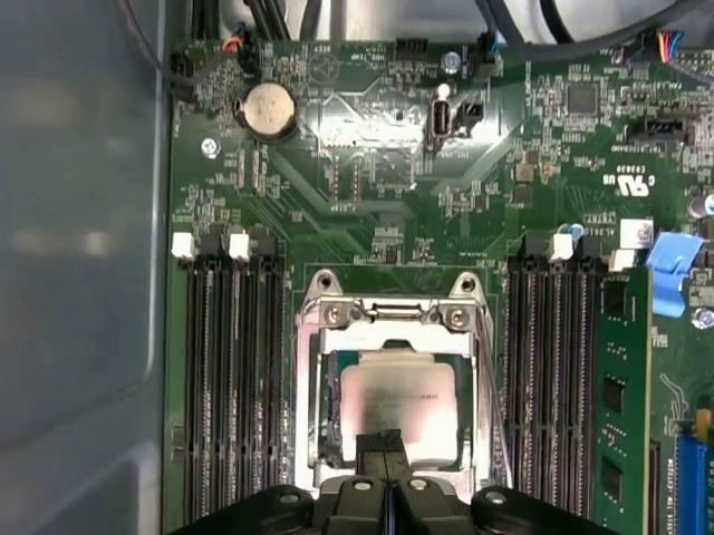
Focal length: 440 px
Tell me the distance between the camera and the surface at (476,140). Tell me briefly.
It's 174 millimeters away.
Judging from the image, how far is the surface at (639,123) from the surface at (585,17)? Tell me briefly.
53 millimeters or so.
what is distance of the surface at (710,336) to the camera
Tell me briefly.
The surface at (710,336) sits about 171 millimeters away.
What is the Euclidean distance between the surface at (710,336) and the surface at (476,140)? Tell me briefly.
Roughly 119 millimeters.
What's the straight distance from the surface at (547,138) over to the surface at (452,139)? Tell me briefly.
Close to 37 millimeters.
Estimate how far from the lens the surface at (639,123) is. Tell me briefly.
That's 173 millimeters.
